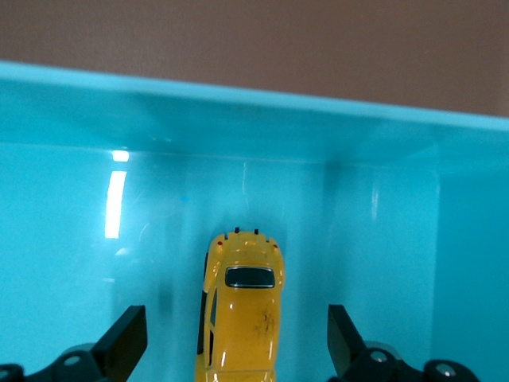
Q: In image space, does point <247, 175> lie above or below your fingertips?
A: above
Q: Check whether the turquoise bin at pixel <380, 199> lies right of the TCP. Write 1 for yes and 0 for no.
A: 1
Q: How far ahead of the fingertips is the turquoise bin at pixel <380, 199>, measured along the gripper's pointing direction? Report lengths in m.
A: 0.047 m
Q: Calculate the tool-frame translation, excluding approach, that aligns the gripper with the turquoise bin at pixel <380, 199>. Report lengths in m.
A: right by 0.093 m, up by 0.055 m
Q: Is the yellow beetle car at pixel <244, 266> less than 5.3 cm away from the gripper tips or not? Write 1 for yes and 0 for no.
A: 1
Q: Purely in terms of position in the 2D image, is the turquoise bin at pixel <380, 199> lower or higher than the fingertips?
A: higher
